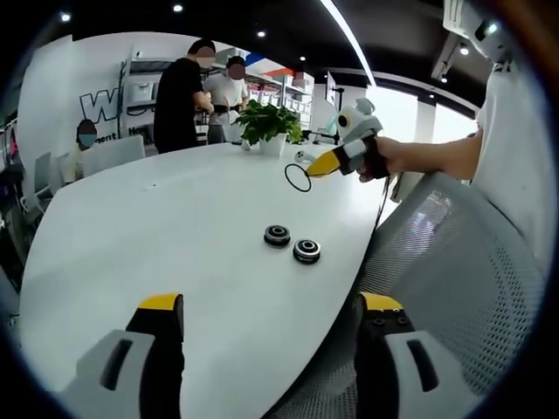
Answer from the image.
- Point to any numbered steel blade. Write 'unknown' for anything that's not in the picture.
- unknown
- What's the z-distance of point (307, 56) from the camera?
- 3.63 m
